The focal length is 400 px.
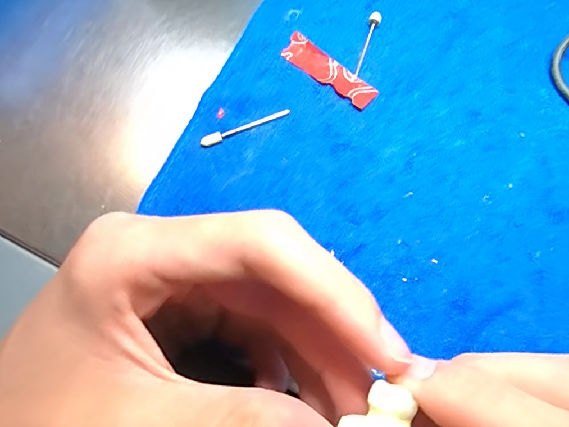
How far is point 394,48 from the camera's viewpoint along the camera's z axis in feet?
0.730

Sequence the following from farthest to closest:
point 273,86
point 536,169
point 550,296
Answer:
point 273,86
point 536,169
point 550,296

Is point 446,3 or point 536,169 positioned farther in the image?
point 446,3

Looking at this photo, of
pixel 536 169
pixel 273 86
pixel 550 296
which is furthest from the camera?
pixel 273 86

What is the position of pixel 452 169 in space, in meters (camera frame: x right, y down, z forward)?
(0.083, -0.022, 0.193)

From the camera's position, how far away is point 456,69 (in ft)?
0.700

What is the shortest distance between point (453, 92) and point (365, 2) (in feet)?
0.260

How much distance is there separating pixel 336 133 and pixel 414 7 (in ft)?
0.322

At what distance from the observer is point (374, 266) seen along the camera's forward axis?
18.1 centimetres

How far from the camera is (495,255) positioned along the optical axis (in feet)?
0.578

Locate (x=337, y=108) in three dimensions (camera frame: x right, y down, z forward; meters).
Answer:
(0.028, -0.056, 0.212)

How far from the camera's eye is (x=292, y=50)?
0.741 ft

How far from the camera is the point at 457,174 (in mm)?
192

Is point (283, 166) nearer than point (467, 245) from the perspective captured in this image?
No

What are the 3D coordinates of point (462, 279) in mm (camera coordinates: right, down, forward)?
(80, 30, 175)

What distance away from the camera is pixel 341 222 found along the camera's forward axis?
0.625 feet

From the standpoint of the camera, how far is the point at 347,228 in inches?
7.43

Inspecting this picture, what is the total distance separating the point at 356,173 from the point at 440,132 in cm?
4.9

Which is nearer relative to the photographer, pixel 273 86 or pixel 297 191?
pixel 297 191

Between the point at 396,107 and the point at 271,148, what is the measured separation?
0.069m

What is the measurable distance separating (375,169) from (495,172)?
0.058 metres

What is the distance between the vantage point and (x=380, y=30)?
0.227 metres

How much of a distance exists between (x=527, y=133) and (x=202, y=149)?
166 mm
